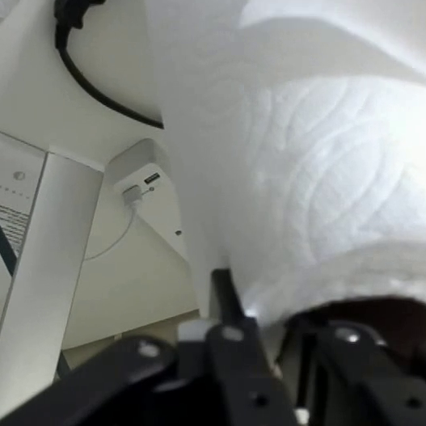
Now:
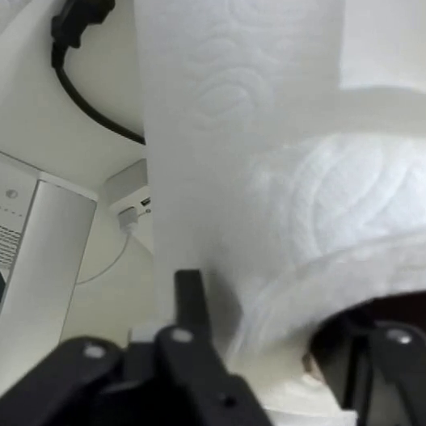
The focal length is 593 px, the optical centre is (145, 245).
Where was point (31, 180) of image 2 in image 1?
[38, 162]
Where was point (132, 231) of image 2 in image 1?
[137, 208]
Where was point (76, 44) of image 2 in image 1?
[78, 24]
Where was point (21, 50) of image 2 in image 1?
[26, 32]
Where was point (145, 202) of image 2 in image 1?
[149, 180]
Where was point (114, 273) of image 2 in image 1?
[120, 253]
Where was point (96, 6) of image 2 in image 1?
out of view
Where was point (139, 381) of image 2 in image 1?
on the gripper
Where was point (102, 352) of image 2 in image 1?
on the gripper
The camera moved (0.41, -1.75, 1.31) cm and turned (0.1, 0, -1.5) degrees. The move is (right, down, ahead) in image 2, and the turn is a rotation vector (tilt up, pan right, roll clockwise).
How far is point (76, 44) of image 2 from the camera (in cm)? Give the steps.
In image 1: (78, 24)
Lens distortion: small
Without the rotation = (78, 24) rotated by (-0.1, 0, 1.5) degrees = (84, 24)
Shift in y = 24 - 44 = -20 px
Pixels from centre = 24 - 245 = -221 px
Depth = (focal length · move down - pixels from centre · move ahead) / shift = (593 · (-1.75) - (-221) · 1.31) / (-20) = (-1037.75 - (-289.51)) / (-20) = -748.24 / (-20) = 37.4 cm
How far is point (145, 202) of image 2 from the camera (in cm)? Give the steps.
In image 1: (149, 180)
Lens distortion: small
Without the rotation = (149, 180) rotated by (-0.1, 0, 1.5) degrees = (151, 181)
Shift in y = 181 - 202 = -21 px
Pixels from centre = 181 - 245 = -64 px
Depth = (focal length · move down - pixels from centre · move ahead) / shift = (593 · (-1.75) - (-64) · 1.31) / (-21) = (-1037.75 - (-83.84)) / (-21) = -953.91 / (-21) = 45.4 cm
